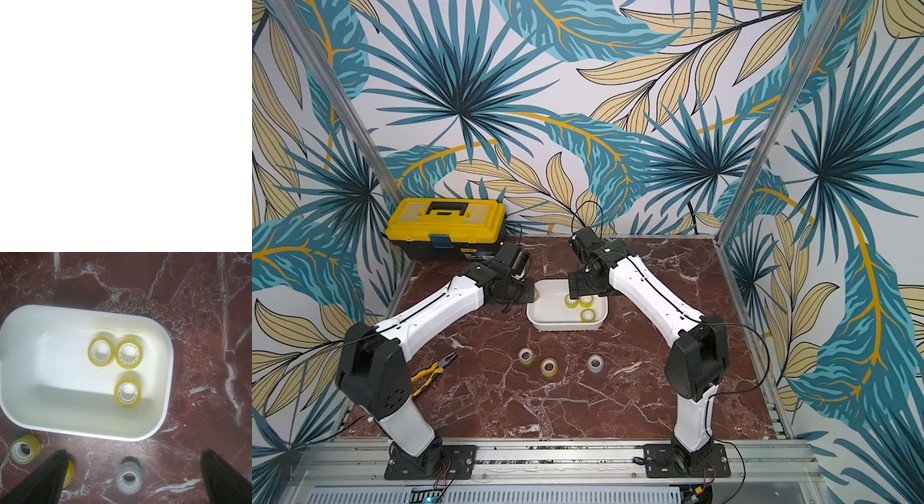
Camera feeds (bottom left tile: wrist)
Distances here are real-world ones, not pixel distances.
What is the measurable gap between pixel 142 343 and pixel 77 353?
12.0cm

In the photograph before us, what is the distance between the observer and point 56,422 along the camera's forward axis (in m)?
0.225

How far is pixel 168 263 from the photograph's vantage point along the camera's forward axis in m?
0.242

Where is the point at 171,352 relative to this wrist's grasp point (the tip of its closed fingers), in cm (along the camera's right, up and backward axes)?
(5.8, 8.2, -9.4)

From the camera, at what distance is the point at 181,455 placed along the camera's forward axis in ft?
0.883

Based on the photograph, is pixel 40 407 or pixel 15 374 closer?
pixel 15 374

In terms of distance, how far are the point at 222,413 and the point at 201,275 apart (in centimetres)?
23.6

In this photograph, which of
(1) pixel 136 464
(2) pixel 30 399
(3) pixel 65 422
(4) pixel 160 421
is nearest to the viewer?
(4) pixel 160 421

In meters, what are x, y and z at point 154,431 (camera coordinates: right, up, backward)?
(0.042, -0.071, -0.201)

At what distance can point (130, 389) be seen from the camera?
0.262 m

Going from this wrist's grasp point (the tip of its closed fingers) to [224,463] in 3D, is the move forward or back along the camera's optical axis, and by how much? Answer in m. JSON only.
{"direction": "back", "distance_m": 0.020}

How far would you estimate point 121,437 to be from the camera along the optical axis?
0.671 ft

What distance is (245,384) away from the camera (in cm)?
24.8

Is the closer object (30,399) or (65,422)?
(65,422)

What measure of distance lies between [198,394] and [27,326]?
309 mm

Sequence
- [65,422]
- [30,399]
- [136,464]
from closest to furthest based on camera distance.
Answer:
[65,422] < [30,399] < [136,464]

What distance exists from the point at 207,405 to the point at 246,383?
3.11 inches

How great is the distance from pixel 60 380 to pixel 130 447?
0.179m

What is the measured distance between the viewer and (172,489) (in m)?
0.276

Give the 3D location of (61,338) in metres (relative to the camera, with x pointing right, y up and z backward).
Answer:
(-0.117, 0.068, -0.263)

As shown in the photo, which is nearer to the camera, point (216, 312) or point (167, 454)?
point (216, 312)

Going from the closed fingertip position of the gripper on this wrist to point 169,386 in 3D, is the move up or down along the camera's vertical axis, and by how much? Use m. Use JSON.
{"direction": "up", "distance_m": 0.039}

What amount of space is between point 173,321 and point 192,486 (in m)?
0.298

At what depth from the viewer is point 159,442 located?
0.887 ft

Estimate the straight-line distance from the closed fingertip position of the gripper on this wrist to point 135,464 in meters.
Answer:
0.210

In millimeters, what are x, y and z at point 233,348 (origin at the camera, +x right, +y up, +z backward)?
(195, 50, -245)

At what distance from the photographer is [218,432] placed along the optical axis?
26.0 centimetres
